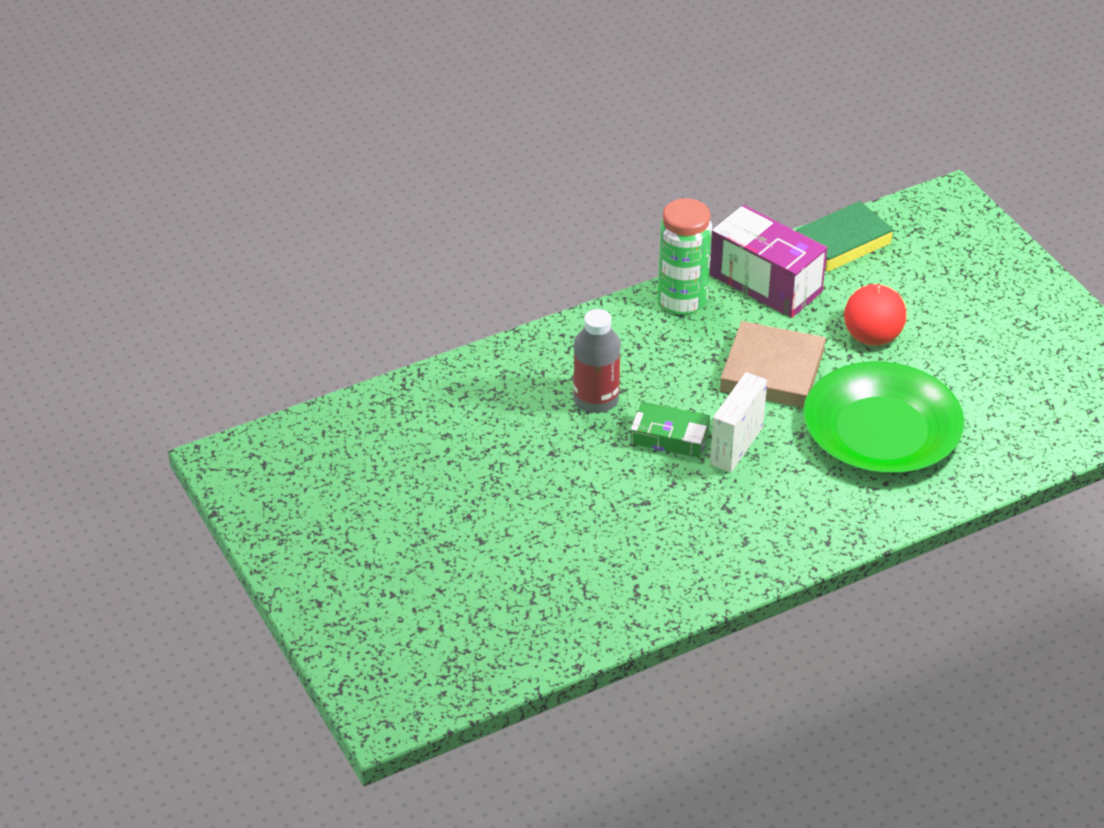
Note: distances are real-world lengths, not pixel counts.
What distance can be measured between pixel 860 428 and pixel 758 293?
0.253 metres

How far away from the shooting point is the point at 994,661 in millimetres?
3670

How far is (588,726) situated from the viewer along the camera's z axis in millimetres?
3579

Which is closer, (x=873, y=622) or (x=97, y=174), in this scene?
(x=873, y=622)

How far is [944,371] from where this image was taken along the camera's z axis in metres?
3.015

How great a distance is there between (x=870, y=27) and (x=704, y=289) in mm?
1900

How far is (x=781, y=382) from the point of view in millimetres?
2966

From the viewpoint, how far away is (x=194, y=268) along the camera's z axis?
4302 millimetres

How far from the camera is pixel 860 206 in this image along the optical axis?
3201 millimetres

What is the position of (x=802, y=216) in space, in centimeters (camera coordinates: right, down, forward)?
(44.1, -34.7, 440.8)

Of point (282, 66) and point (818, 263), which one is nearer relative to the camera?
point (818, 263)

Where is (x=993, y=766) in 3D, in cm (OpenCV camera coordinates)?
(62.1, 49.7, 352.9)

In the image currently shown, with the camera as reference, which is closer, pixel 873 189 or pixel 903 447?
pixel 903 447

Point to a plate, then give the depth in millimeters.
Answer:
(884, 416), 2952 millimeters

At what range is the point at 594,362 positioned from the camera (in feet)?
9.526

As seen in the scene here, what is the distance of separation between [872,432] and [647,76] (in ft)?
6.234

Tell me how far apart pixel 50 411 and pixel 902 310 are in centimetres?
161.1

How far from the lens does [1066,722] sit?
3587 millimetres
